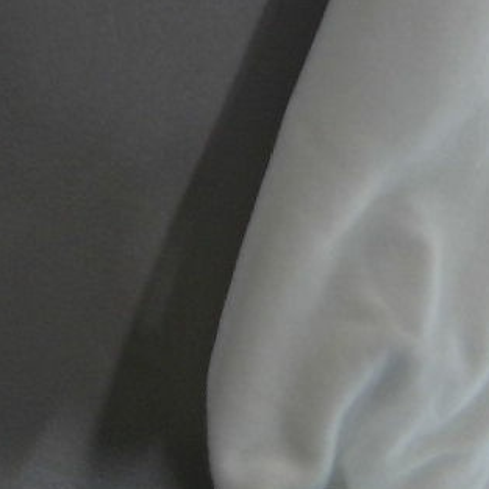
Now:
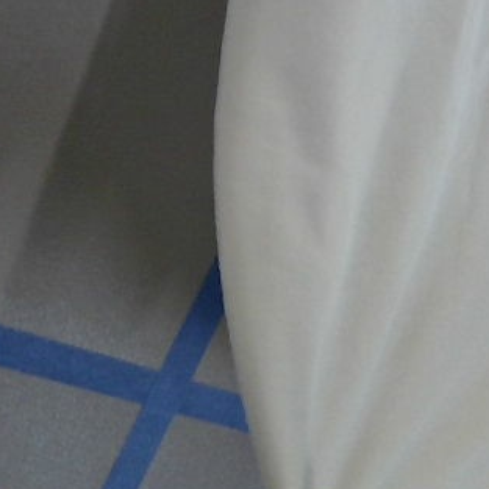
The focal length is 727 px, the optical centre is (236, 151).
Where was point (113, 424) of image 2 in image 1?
out of view
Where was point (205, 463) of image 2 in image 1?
out of view
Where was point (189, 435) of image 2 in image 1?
out of view
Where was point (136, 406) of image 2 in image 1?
out of view
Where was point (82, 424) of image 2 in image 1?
out of view
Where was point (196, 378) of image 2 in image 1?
out of view
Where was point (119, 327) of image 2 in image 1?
out of view
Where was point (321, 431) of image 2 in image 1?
out of view
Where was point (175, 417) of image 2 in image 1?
out of view
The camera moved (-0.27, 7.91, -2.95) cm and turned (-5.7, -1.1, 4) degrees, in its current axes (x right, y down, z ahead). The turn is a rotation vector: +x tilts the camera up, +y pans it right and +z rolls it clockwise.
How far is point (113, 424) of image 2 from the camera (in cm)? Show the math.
Same point in image 1: out of view, so can't triangulate
Depth by eye ~ 19.6 cm
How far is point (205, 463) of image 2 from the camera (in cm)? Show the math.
Same point in image 1: out of view, so can't triangulate
Depth by eye ~ 21.0 cm
